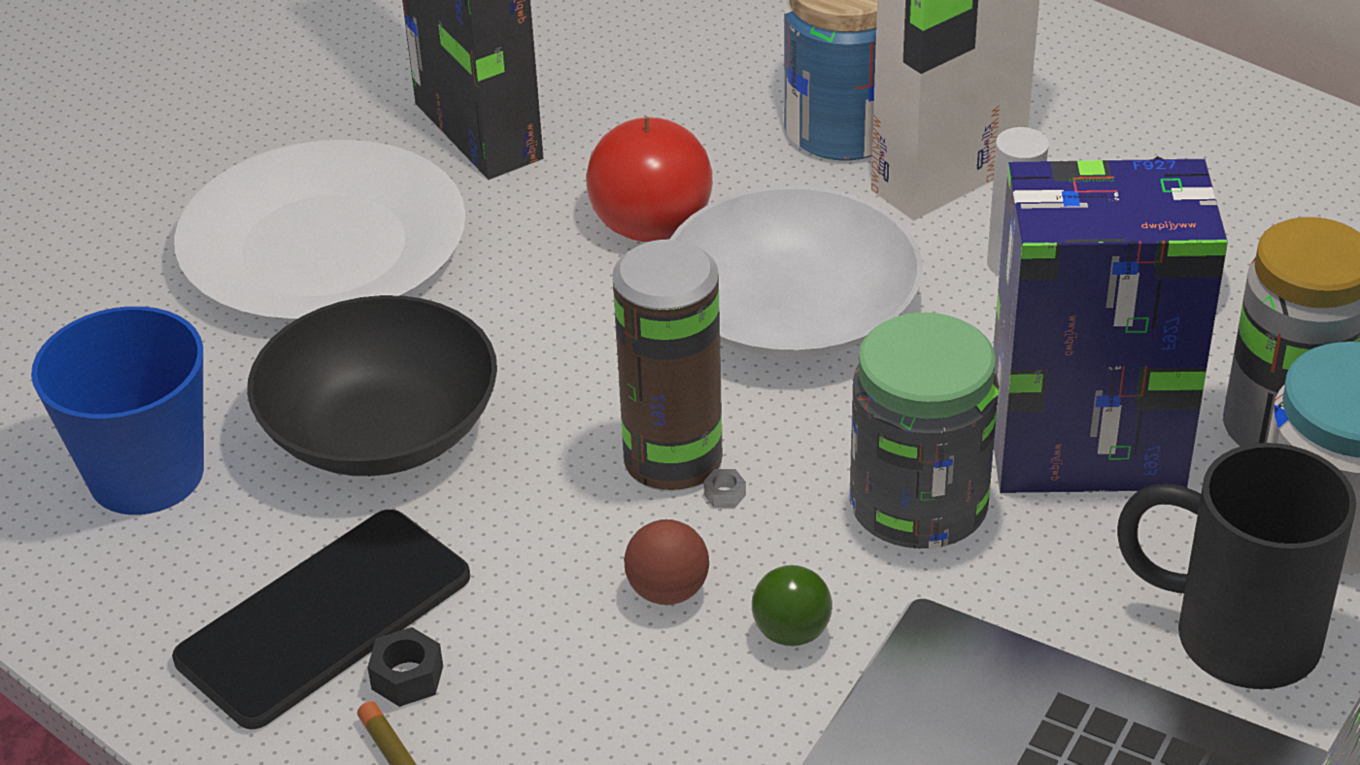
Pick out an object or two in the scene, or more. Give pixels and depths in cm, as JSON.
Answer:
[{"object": "nut", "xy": [400, 653], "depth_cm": 113.2}, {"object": "bowl", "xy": [373, 383], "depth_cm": 128.6}]

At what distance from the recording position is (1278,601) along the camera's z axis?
42.06 inches

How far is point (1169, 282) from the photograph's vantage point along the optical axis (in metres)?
1.117

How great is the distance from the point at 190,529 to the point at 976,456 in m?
0.411

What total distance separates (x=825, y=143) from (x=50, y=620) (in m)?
0.552

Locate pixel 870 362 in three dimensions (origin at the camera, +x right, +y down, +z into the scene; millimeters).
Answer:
(94, -10, 1133)

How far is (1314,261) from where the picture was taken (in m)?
1.155

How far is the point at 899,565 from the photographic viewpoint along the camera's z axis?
3.863 ft

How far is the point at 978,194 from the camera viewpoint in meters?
1.407

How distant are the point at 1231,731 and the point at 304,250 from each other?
617 mm

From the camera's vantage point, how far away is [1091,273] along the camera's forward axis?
3.654 ft

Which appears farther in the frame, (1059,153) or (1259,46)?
(1259,46)

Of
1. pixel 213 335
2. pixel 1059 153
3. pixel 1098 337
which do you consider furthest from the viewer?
pixel 1059 153

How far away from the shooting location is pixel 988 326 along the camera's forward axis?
1.315 m

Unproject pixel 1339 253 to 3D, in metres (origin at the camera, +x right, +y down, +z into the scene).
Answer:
(0.331, -0.065, 1.159)

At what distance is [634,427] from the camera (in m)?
1.196

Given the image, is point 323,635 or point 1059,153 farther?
point 1059,153

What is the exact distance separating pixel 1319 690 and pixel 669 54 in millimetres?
640
